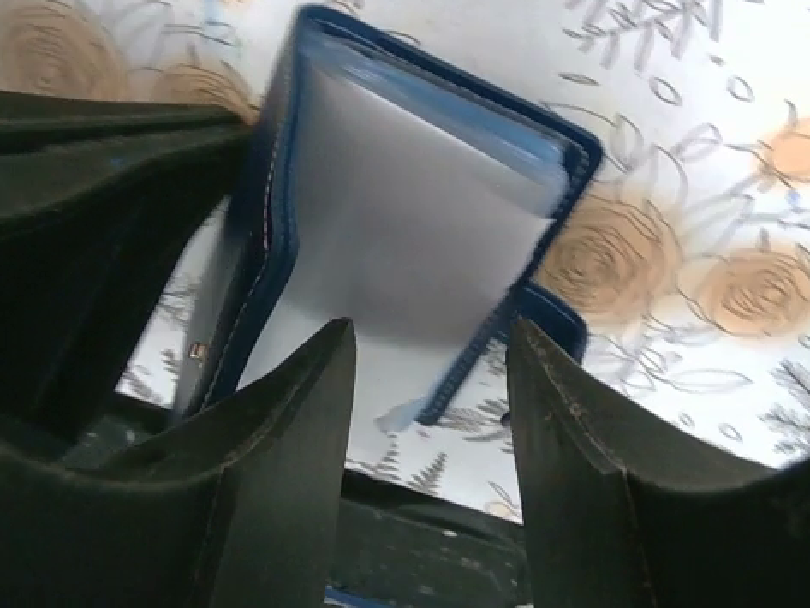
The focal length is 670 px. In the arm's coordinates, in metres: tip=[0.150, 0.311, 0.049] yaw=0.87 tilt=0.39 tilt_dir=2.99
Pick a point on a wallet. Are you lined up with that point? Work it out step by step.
Wallet: at (403, 199)
Going straight down, the gripper lands at: (446, 289)
Error right in the picture ≈ -0.011 m
Error up in the picture ≈ 0.025 m
Picture right, in the arm's axes = (cos(yaw), sin(yaw)) = (cos(0.87), sin(0.87)) = (0.645, 0.764)
Picture up, in the arm's axes = (-sin(yaw), cos(yaw)) = (-0.764, 0.645)
Move = error right · picture right + error up · picture up = -0.011 · (0.645, 0.764) + 0.025 · (-0.764, 0.645) = (-0.026, 0.008) m
New position = tip + move = (0.150, 0.311) + (-0.026, 0.008) = (0.124, 0.319) m
Distance to move = √((-0.026)² + 0.008²) = 0.027 m
Lined up (within 0.02 m)? 0.027 ≥ 0.02, so no
